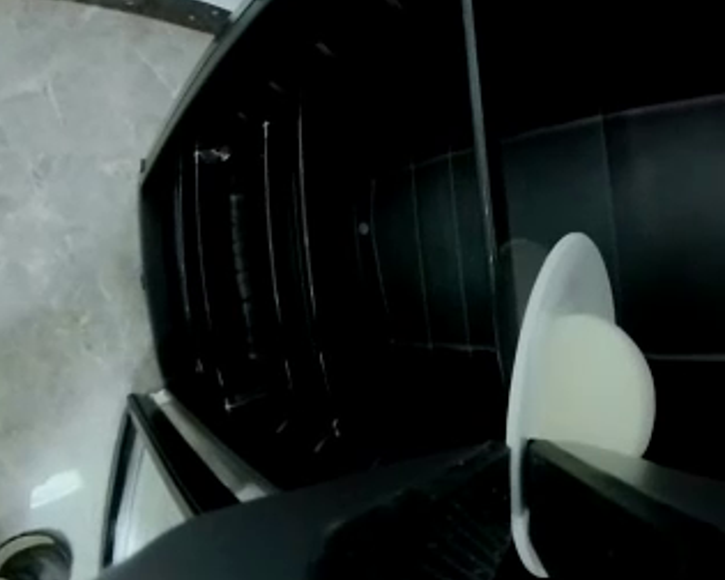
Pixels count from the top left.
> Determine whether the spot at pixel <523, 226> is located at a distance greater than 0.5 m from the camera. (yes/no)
No
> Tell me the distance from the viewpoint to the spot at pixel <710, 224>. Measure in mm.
199 mm
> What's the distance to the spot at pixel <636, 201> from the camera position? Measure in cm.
25 cm
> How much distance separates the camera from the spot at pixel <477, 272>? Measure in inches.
16 in
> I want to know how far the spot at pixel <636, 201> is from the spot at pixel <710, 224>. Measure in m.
0.08 m
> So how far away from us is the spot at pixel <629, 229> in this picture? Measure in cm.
26 cm
